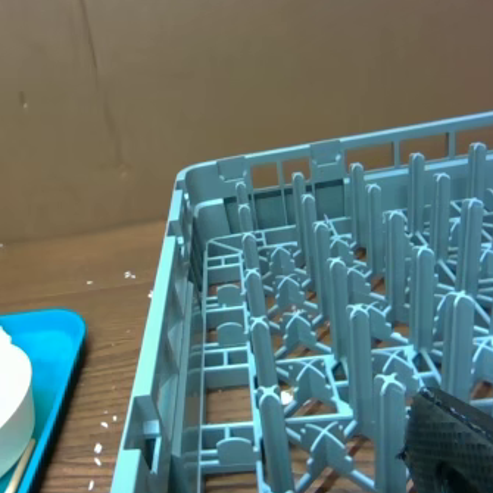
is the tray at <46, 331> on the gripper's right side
no
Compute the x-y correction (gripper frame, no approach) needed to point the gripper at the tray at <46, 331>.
You'd move 12.9cm to the left and 20.2cm down.
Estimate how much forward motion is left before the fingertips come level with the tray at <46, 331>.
The tray at <46, 331> is 30.6cm ahead.
